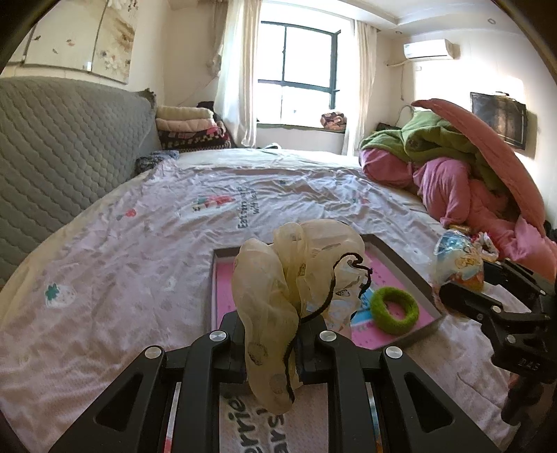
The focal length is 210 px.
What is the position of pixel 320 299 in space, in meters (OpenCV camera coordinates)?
(0.018, 0.024, 0.084)

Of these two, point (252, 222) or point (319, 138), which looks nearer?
point (252, 222)

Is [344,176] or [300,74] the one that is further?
[300,74]

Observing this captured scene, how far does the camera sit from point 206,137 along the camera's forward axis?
162.3 cm

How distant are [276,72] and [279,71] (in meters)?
0.05

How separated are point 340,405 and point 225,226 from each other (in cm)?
44.1

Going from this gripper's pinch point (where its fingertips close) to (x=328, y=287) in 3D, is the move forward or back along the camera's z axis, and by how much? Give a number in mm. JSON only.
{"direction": "back", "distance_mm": 44}

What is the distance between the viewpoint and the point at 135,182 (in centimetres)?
73.0

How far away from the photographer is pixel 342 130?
269.6cm

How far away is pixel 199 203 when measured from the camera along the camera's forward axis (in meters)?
0.55

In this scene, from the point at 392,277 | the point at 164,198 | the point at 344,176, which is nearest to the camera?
the point at 392,277

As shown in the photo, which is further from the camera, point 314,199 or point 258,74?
point 258,74

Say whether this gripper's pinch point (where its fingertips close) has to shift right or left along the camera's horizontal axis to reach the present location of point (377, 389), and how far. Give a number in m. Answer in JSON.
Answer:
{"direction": "right", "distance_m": 0.036}

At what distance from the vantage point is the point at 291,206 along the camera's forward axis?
0.57 meters

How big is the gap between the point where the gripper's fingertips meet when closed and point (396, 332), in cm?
18.9

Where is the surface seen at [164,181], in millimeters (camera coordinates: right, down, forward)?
(-418, -220, 716)

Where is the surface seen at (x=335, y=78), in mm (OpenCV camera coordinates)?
(1026, -2730, 2804)

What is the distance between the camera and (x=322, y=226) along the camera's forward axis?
10.4cm

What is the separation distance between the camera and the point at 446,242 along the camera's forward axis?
13.4 cm

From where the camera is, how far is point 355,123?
252.0cm

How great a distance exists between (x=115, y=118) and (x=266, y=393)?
1282 mm

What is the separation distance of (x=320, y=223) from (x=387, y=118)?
11.733 ft

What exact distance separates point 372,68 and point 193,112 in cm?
259.6

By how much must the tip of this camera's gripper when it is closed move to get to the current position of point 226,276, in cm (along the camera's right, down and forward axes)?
(-7.5, 2.3, 19.2)

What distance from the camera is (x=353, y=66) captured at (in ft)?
7.35

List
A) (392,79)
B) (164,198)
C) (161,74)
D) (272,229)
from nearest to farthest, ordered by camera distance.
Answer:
(272,229), (164,198), (161,74), (392,79)

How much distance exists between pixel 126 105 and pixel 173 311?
132.6cm
